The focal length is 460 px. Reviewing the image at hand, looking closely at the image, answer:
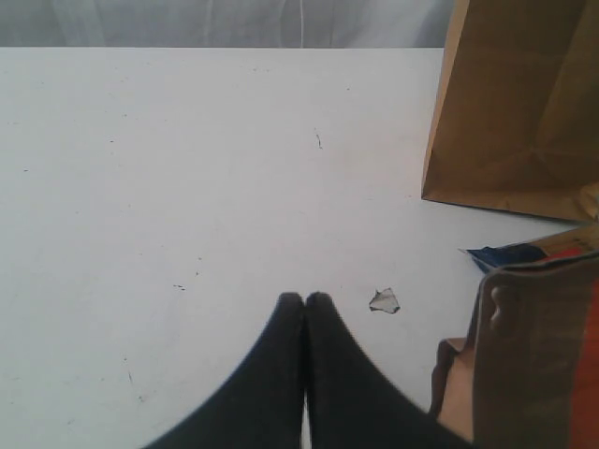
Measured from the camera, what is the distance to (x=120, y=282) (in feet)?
1.063

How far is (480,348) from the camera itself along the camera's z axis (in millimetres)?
140

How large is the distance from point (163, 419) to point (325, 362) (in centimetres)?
20.5

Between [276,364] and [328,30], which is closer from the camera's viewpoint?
[276,364]

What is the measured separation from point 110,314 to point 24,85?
378 mm

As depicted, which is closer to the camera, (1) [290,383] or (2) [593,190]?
(1) [290,383]

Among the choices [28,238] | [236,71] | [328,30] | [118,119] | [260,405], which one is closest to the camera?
[260,405]

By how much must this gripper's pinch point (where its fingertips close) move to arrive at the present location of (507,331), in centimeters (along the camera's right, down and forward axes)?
(6.1, 0.6, 1.8)

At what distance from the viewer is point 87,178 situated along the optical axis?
1.363 feet

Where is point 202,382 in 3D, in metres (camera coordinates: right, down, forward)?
(-0.055, 0.104, 0.269)

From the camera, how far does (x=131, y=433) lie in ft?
0.801

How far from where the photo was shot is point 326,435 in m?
0.062

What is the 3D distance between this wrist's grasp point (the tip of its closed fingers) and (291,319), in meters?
0.022

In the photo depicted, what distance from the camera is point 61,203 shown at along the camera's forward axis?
1.269ft

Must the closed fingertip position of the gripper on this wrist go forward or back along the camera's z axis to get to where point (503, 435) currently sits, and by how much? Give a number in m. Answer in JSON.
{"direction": "forward", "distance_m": 0.025}

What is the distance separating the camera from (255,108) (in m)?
0.541

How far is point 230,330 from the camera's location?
297 mm

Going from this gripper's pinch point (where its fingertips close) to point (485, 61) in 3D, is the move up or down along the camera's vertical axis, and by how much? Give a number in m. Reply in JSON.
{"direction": "up", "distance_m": 0.134}

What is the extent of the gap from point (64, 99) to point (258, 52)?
0.275 metres

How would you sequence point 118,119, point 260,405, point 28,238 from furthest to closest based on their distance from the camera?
point 118,119 > point 28,238 > point 260,405

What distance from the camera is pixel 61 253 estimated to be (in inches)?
13.48

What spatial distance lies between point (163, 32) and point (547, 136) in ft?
1.883

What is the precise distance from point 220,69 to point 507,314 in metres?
0.553

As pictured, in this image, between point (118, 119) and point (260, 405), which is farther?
point (118, 119)

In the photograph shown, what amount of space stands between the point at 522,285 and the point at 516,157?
276mm

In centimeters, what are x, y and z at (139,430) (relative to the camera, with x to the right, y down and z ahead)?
(-8.3, 12.0, 24.6)

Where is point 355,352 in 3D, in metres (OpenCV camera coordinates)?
(0.011, 0.028, 0.087)
